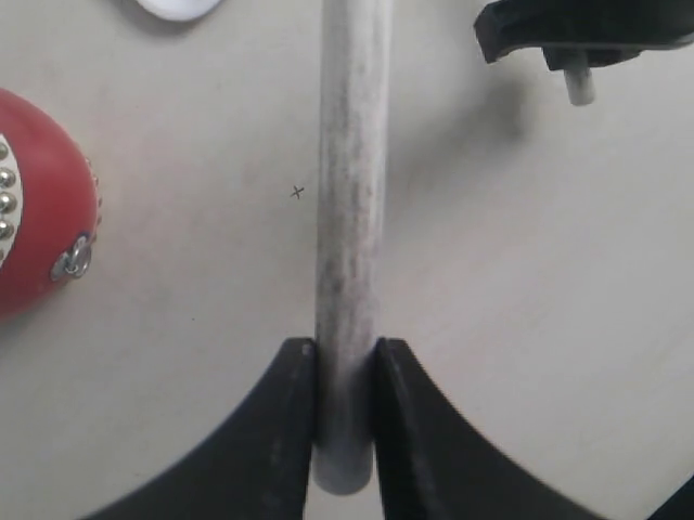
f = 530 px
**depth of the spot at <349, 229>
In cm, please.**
10 cm.

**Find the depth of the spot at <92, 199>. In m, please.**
0.31 m.

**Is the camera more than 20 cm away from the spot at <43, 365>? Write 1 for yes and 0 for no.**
1

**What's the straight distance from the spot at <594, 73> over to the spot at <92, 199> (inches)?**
13 in.

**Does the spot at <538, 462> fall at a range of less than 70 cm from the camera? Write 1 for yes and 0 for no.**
1

